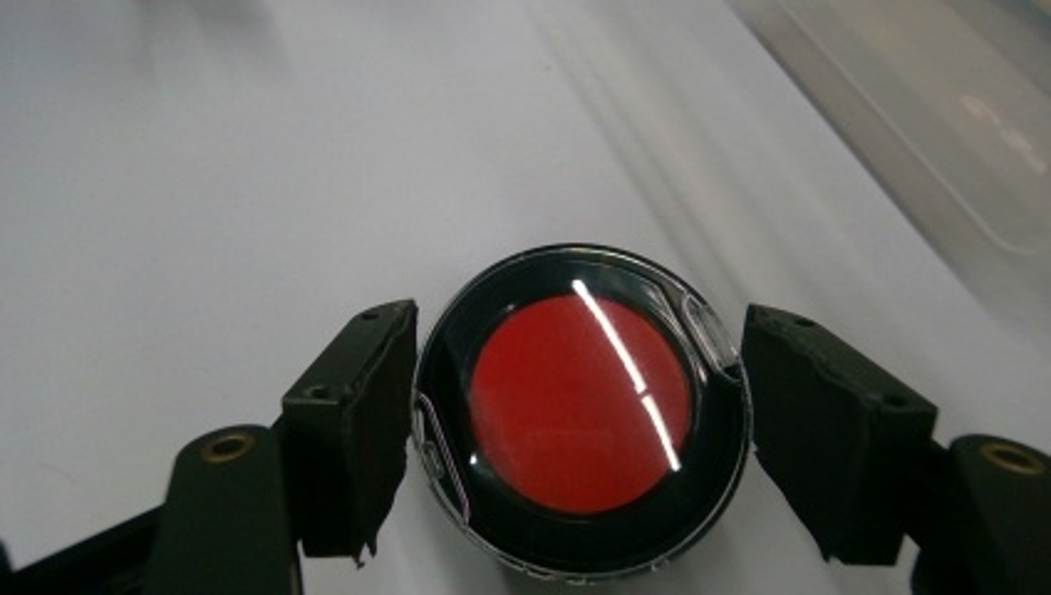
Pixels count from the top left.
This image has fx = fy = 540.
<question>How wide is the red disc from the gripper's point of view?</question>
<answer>3.3 cm.</answer>
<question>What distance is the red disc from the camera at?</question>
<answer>8.3 cm.</answer>
